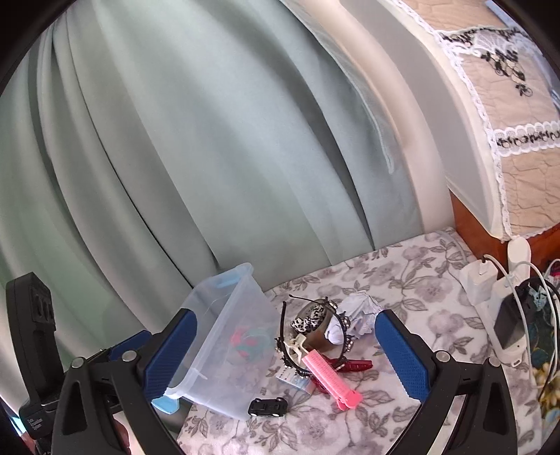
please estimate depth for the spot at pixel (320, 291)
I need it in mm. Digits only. 492
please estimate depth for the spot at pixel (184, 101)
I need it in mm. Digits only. 325
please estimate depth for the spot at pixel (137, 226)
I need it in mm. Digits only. 440
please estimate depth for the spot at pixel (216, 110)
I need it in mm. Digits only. 339
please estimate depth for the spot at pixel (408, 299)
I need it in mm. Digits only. 324
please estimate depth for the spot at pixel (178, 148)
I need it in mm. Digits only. 372
